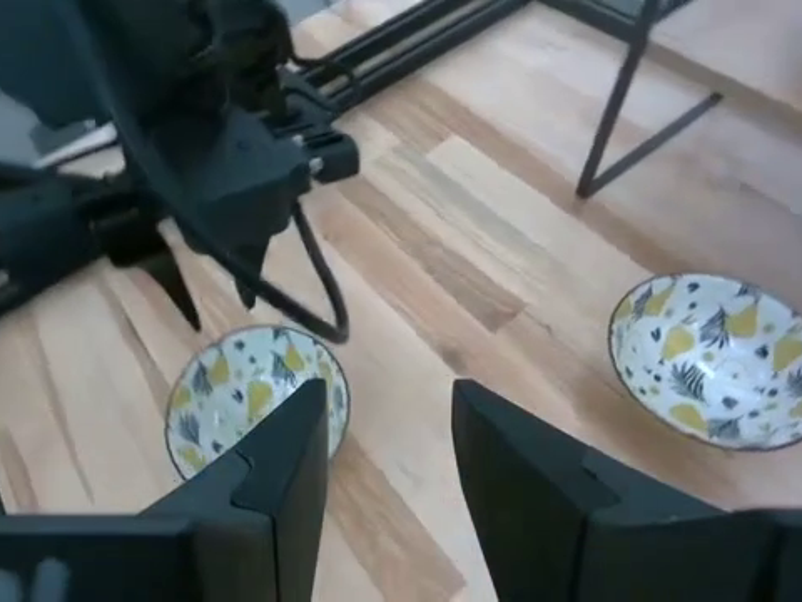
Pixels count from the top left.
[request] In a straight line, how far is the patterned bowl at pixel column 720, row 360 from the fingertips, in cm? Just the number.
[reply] 35.7
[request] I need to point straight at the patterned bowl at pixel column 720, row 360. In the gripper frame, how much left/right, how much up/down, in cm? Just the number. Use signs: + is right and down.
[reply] (24.9, 10.9)
